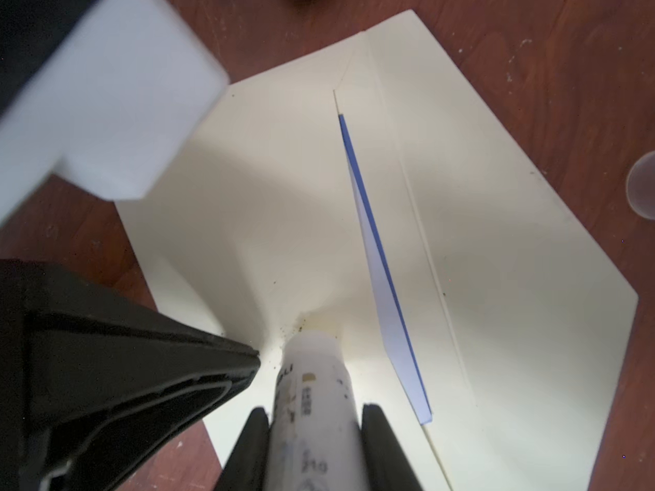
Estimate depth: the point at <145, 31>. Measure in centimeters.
Depth: 4.6 centimeters.
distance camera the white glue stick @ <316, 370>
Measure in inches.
It's roughly 4.1 inches from the lens.
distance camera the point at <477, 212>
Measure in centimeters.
About 14.0 centimeters.
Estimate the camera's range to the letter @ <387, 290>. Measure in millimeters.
The letter @ <387, 290> sits about 144 millimeters away.
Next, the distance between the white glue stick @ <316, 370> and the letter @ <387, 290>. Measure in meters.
~0.050 meters
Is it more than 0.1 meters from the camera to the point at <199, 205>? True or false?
True.
